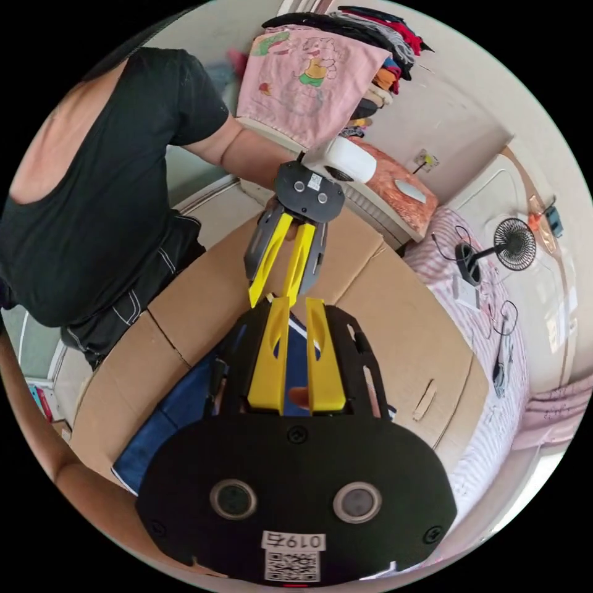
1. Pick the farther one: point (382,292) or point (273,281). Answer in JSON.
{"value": "point (382,292)"}
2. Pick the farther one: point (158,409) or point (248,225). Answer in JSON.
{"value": "point (248,225)"}
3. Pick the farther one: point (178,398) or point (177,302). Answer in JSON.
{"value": "point (177,302)"}
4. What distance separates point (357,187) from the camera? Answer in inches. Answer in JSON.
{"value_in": 36}
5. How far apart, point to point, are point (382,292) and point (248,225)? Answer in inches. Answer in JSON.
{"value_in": 20}
